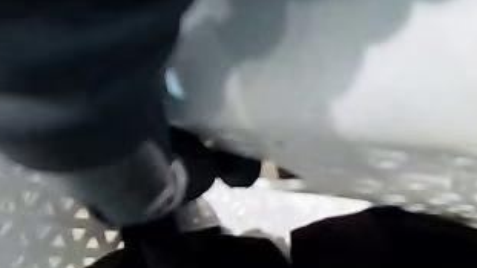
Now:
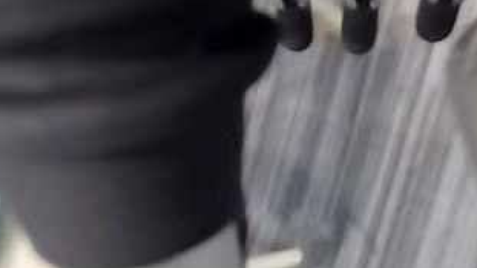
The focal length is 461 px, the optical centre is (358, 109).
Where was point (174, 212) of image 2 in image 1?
on the gripper
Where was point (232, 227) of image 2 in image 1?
on the gripper
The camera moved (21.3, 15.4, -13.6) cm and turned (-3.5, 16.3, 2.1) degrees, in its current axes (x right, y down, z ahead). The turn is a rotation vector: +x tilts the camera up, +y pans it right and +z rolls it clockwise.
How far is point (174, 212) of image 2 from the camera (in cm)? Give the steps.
In image 1: it moves with the camera, so can't triangulate
Estimated depth ≈ 6.4 cm
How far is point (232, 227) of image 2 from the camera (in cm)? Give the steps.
In image 1: it moves with the camera, so can't triangulate
Estimated depth ≈ 7.4 cm
